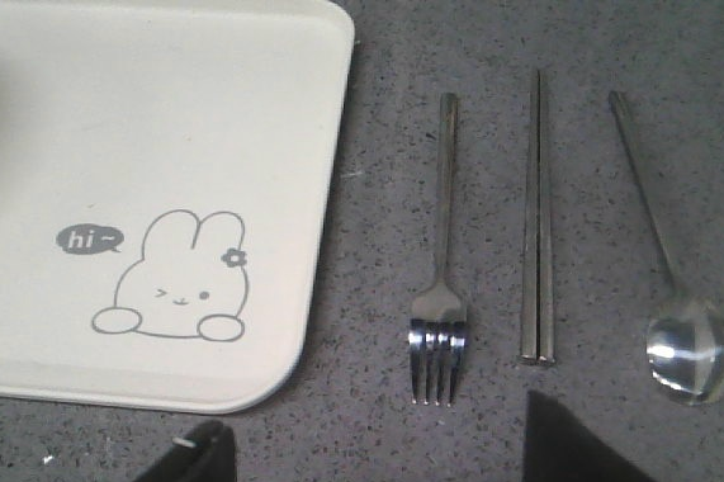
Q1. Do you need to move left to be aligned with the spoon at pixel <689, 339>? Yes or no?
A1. No.

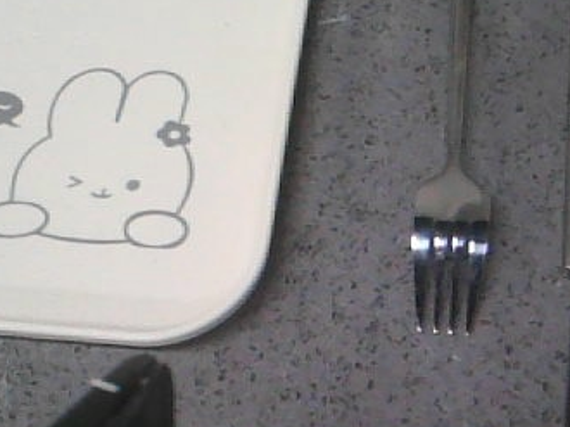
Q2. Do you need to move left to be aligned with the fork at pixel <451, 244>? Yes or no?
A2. No.

